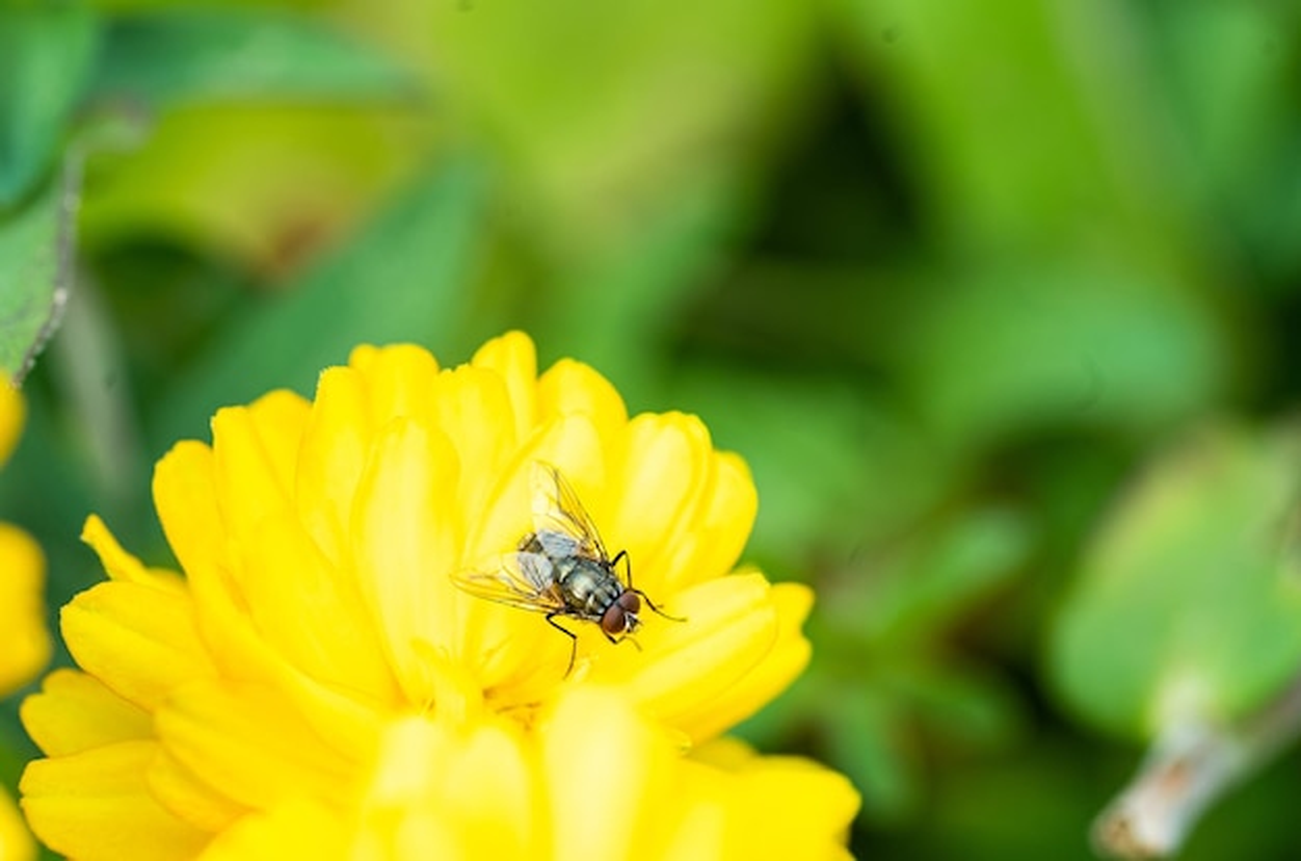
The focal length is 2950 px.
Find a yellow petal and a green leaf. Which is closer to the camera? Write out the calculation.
Yellow petal: at (410, 545), depth: about 14.0 cm
Green leaf: at (346, 304), depth: about 21.1 cm
Comparison: 14.0 < 21.1
Answer: yellow petal
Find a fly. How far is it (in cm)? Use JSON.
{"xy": [564, 568], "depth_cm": 14.5}
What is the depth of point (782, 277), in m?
0.275
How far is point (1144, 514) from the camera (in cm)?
22.3
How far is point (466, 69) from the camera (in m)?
0.271
